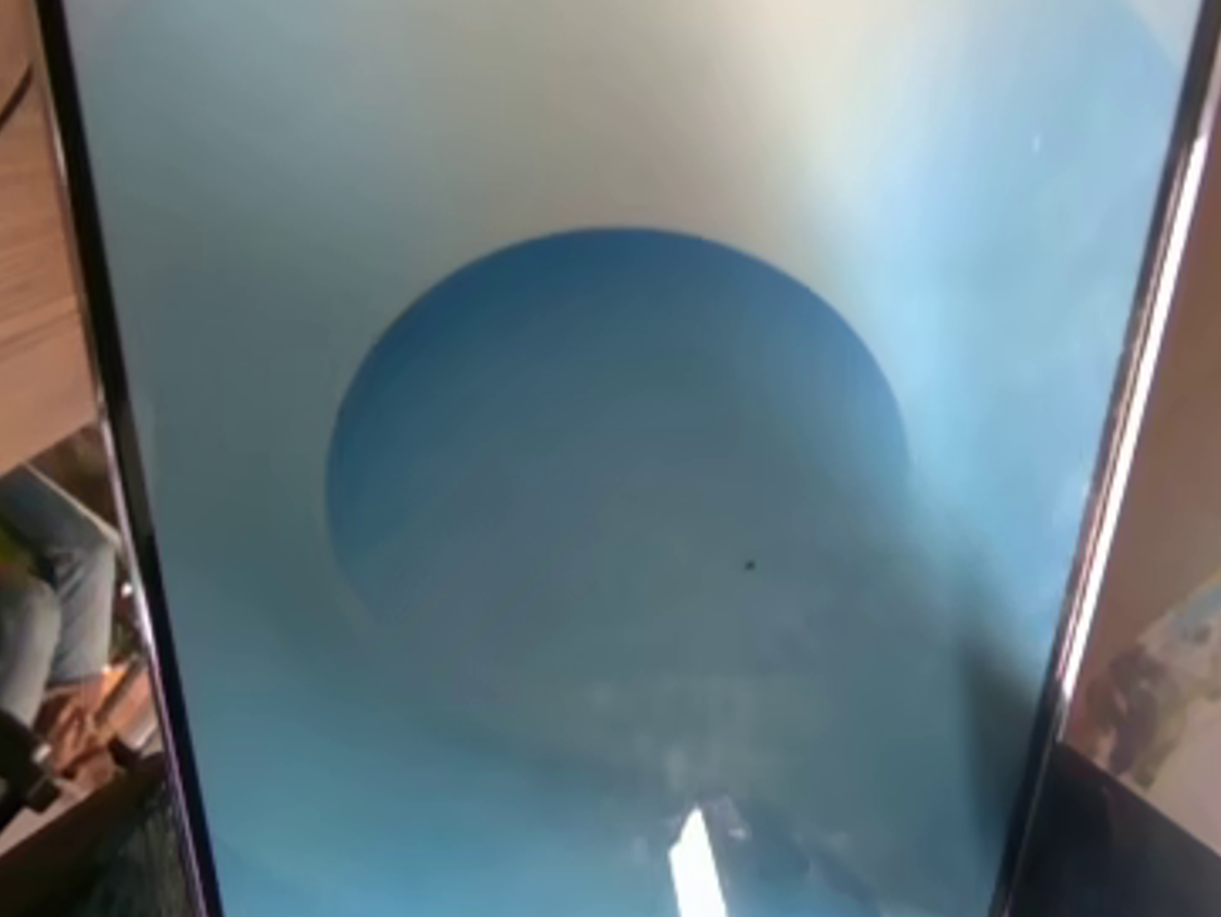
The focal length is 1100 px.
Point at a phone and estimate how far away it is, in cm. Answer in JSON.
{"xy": [629, 133], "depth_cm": 7.1}
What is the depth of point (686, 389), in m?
0.08
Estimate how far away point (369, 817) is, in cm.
8.9
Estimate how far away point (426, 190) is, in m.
0.07
